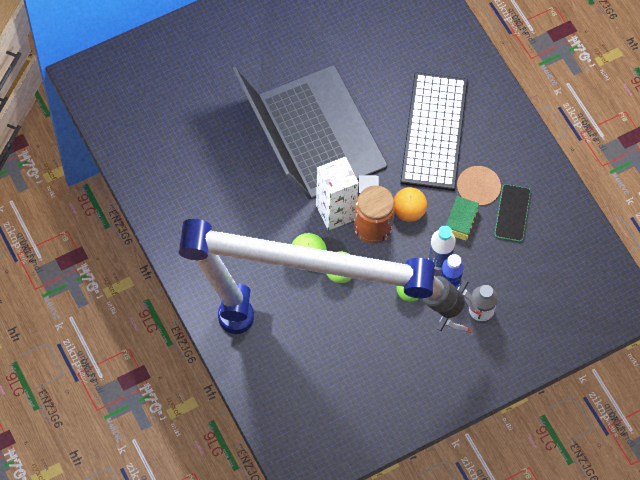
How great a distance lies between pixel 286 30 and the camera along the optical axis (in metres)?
4.650

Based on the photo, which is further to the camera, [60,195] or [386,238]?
[60,195]

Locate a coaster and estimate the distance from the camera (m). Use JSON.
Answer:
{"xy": [479, 185], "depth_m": 4.480}

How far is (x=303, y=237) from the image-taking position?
4340 millimetres

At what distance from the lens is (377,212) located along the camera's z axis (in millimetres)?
4293

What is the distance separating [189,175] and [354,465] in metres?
0.812

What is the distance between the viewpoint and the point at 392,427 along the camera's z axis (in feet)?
13.877

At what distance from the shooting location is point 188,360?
196.22 inches

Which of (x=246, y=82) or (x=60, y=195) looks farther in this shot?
(x=60, y=195)

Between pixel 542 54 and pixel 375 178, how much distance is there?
1147mm

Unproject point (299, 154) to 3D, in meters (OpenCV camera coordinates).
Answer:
(-0.049, -0.203, 4.496)

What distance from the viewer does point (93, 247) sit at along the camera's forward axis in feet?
16.778

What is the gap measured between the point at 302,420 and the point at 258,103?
29.93 inches

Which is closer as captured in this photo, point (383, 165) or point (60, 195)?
point (383, 165)

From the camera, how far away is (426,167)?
4486mm

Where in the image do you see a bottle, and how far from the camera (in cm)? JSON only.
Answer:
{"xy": [453, 270], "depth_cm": 428.7}

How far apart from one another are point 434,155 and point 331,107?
0.909ft

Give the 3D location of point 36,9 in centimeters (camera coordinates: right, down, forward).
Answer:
(-65.5, -53.2, 436.2)

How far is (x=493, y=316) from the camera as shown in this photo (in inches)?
171.08
